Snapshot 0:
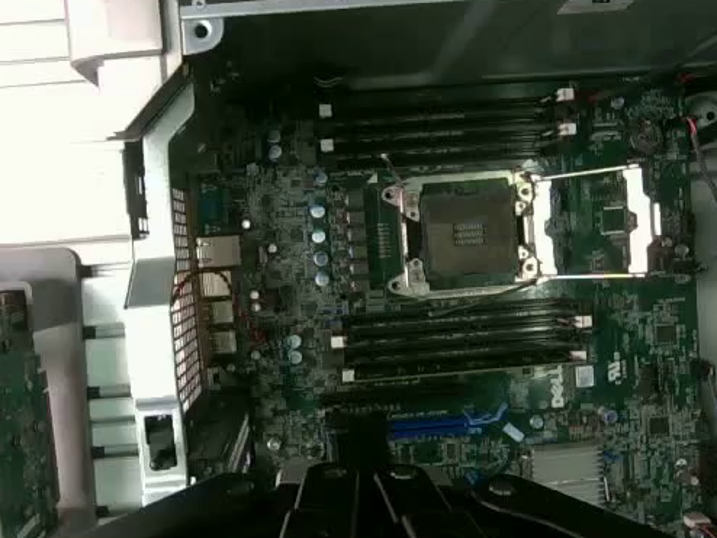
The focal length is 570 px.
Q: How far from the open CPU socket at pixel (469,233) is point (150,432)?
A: Roughly 22.5 cm in a straight line.
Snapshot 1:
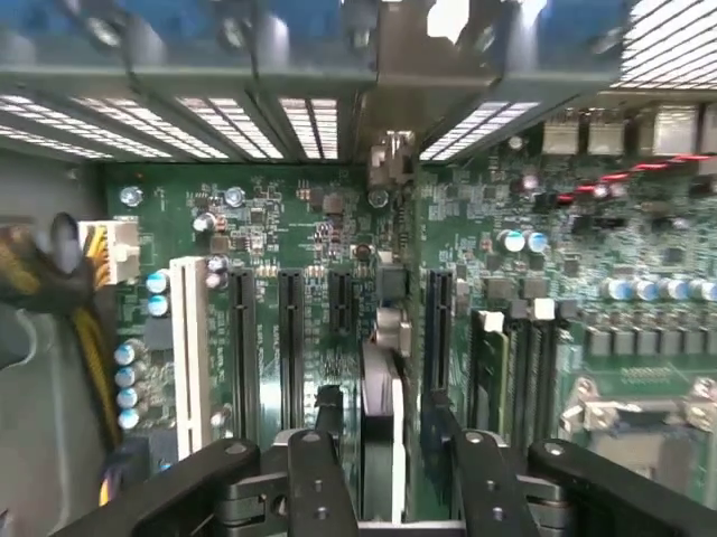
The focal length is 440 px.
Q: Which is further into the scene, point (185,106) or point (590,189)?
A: Point (590,189), I'd say.
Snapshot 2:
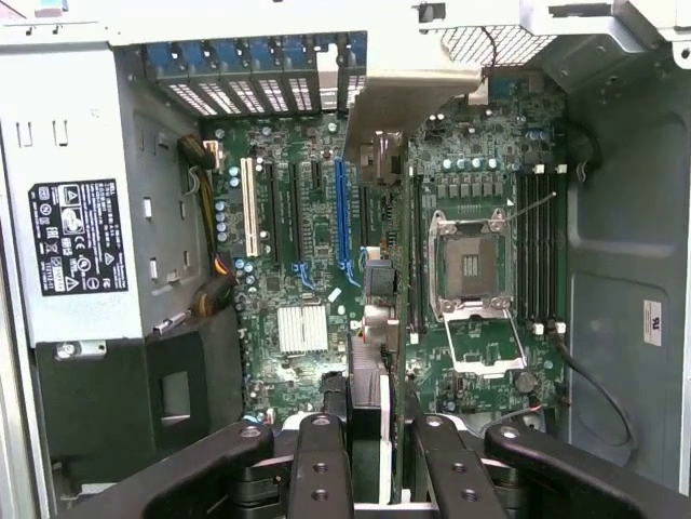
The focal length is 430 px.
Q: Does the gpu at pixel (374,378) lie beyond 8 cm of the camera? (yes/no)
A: Yes
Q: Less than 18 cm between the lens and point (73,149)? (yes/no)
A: No
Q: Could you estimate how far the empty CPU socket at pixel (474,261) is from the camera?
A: Its depth is about 39.1 cm.
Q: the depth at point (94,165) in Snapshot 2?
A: About 23.7 cm from the camera.
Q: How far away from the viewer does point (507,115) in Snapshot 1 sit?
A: The depth is 10.0 cm.
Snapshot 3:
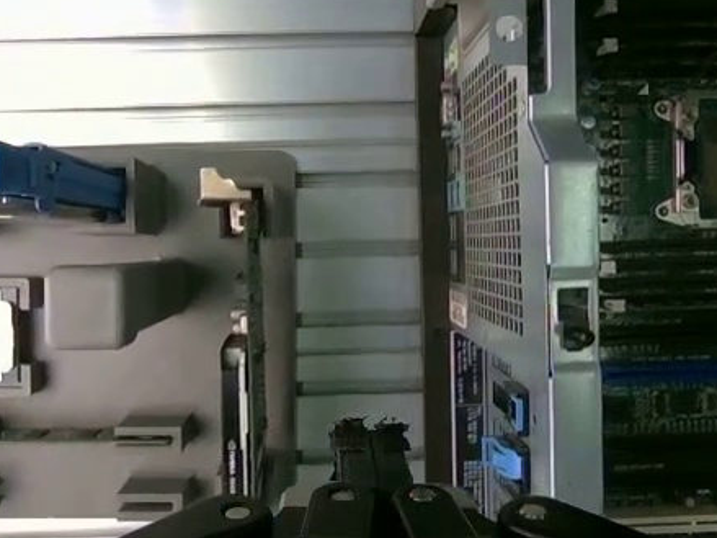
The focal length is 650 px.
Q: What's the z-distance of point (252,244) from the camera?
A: Around 29.2 cm.
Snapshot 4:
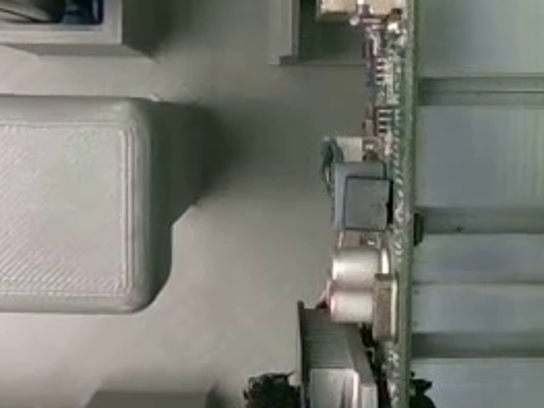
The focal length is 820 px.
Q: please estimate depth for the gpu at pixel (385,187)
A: Its depth is about 13.1 cm.
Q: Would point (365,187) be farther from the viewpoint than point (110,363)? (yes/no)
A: No
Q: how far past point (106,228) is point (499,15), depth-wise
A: 13.6 cm, approximately.
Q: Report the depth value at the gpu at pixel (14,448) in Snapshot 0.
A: Looks like 29.5 cm.
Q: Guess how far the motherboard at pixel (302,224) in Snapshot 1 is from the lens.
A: Somewhere near 18.2 cm.
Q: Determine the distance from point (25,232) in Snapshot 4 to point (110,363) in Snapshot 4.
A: My estimate is 15.5 cm.
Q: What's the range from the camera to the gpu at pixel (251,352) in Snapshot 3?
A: About 28.6 cm.
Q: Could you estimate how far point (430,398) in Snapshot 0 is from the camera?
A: It's roughly 35.7 cm from the lens.
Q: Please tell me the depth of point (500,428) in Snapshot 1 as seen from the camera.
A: Somewhere near 17.7 cm.
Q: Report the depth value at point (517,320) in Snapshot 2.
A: Its depth is about 39.4 cm.
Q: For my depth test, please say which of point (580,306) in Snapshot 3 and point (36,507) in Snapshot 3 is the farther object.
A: Point (36,507) in Snapshot 3 is the more distant one.
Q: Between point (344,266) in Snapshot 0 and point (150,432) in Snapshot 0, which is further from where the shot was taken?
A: Point (344,266) in Snapshot 0 is further.
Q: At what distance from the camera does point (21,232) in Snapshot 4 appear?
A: Maybe 10.6 cm.
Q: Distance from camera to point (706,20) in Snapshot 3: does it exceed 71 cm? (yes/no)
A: No
